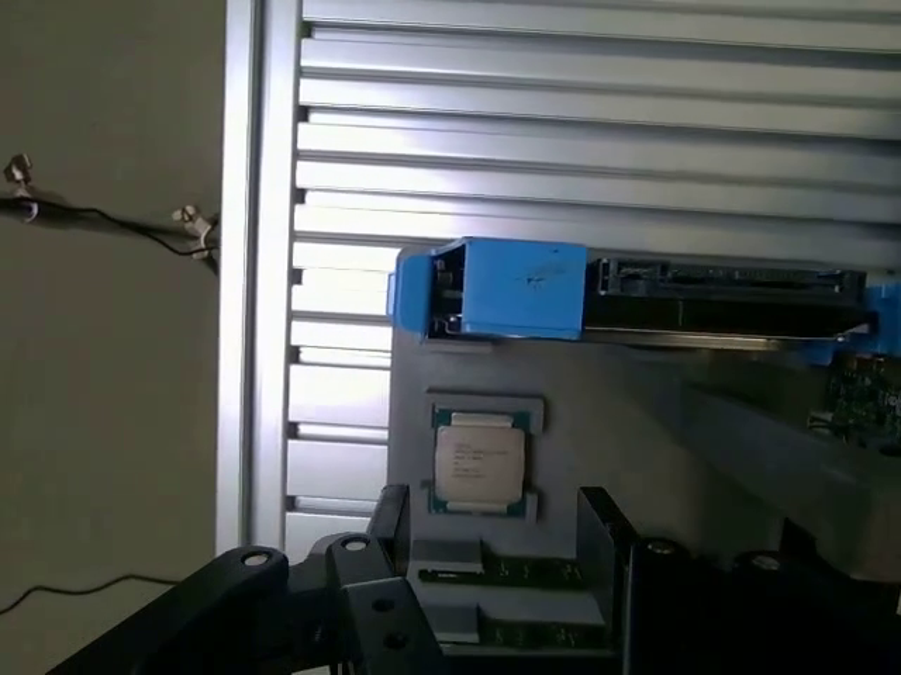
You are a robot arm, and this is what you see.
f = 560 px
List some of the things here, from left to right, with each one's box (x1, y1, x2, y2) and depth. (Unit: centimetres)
1. blue plastic bracket: [387, 238, 588, 340], 11.6 cm
2. green circuit board: [418, 547, 586, 591], 26.7 cm
3. blue plastic bracket: [802, 284, 901, 366], 11.8 cm
4. green circuit board: [825, 357, 901, 454], 22.3 cm

